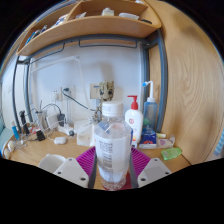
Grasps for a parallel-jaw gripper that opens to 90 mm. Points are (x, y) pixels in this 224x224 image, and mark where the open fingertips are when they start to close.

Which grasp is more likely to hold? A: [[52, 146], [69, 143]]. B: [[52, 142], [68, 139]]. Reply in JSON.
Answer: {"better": "B", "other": "misses"}

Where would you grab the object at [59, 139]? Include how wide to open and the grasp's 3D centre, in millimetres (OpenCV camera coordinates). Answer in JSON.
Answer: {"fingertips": [[52, 143], [68, 138]], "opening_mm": 86, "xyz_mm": [-233, 134, 326]}

